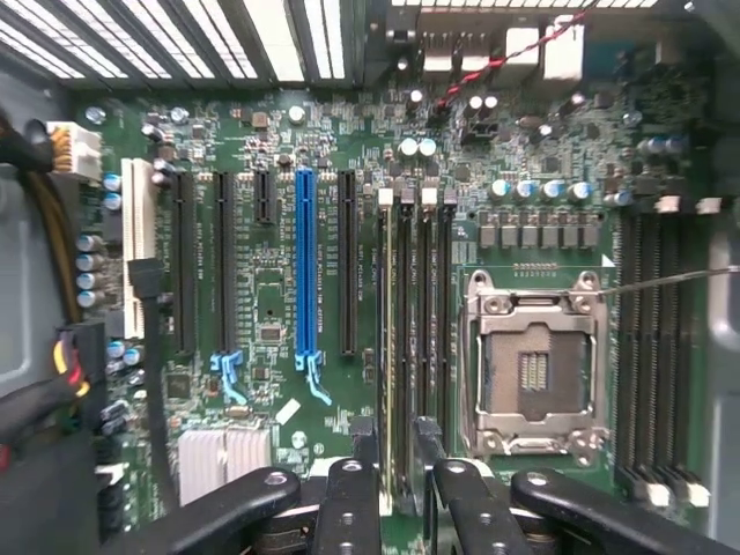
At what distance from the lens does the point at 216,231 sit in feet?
0.734

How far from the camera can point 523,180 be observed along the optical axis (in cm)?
22.7

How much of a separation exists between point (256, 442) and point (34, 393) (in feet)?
0.318

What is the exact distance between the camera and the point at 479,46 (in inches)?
8.36

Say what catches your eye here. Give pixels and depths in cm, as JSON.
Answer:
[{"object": "empty socket", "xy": [533, 370], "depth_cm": 23.2}]

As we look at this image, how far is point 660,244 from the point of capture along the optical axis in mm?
232

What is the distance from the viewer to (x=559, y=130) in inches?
9.05

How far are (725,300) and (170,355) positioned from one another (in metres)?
0.284

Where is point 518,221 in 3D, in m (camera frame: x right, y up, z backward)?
(0.076, 0.031, -0.231)

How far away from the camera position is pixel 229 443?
22.4 cm

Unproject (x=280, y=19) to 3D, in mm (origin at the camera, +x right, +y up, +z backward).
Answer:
(-32, 96, -163)

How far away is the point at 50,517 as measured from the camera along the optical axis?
179 mm

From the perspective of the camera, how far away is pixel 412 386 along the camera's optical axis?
23.1 cm

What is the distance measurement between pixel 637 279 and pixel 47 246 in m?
0.293

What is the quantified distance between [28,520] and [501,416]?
20.4cm
